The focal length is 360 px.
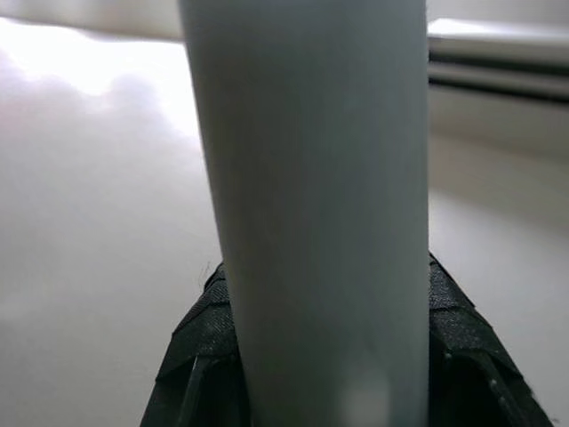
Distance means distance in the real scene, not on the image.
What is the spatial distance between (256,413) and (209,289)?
0.026 meters

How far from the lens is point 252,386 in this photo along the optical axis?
6.3cm

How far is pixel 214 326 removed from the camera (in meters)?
0.066

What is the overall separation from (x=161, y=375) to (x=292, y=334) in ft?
0.077

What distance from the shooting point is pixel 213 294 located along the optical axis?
0.241ft

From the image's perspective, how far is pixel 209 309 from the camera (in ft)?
0.231

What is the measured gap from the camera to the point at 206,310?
70 millimetres

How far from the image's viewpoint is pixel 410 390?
6.2cm

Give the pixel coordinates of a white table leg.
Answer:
(312, 205)

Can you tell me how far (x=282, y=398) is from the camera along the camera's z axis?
0.061 metres

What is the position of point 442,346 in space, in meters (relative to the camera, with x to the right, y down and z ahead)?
(0.027, 0.024, 0.061)

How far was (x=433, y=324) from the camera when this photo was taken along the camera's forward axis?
0.210ft

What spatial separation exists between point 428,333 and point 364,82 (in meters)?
0.044

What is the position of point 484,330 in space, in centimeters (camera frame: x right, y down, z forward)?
(3.6, 2.2, 6.4)
